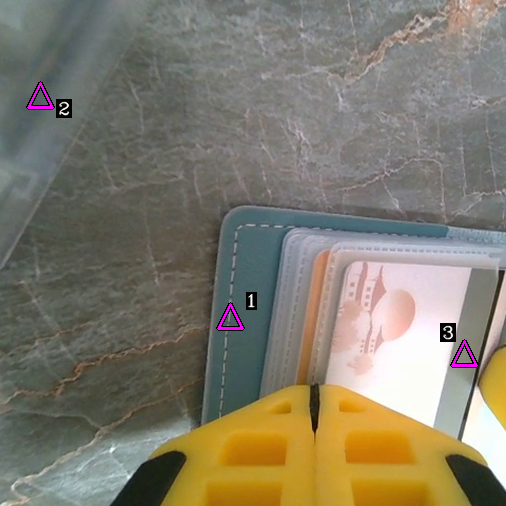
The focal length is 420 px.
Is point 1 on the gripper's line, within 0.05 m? yes
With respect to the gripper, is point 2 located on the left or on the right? left
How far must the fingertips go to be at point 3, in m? 0.046 m
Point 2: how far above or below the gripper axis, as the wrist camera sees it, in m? up 0.066 m
